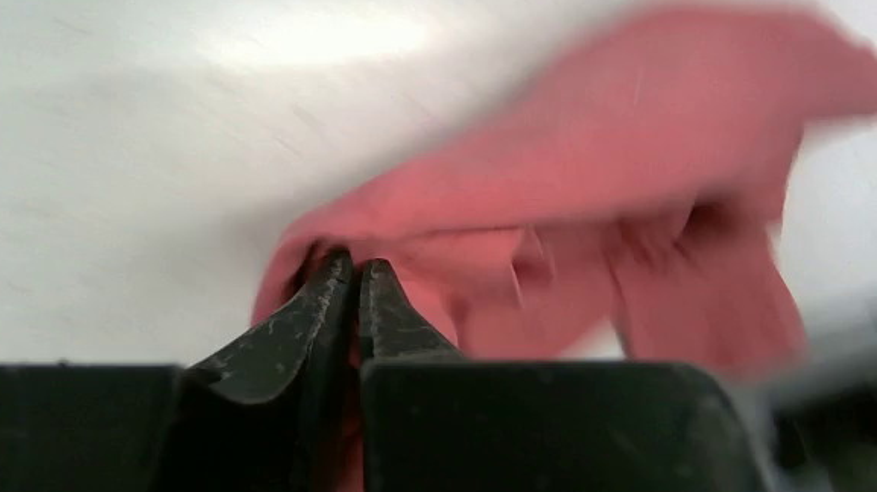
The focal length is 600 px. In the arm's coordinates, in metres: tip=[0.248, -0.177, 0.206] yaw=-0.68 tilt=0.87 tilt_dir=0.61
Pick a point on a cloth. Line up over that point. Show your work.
Cloth: at (601, 182)
Where the gripper would land: (264, 216)
Gap right in the picture: about 0.165 m
Gap up in the picture: about 0.019 m
Picture right, in the arm's axes = (cos(yaw), sin(yaw)) = (cos(-0.68), sin(-0.68)) = (0.778, -0.629)
Picture up, in the arm's axes = (-sin(yaw), cos(yaw)) = (0.629, 0.778)
Move = gap right * picture right + gap up * picture up = 0.165 * (0.778, -0.629) + 0.019 * (0.629, 0.778) = (0.140, -0.089) m
New position = tip + move = (0.248, -0.177) + (0.140, -0.089) = (0.388, -0.266) m
Length of the move = sqrt(0.140^2 + (-0.089)^2) = 0.166 m
Already lined up (within 0.02 m)? 0.166 >= 0.02, so no
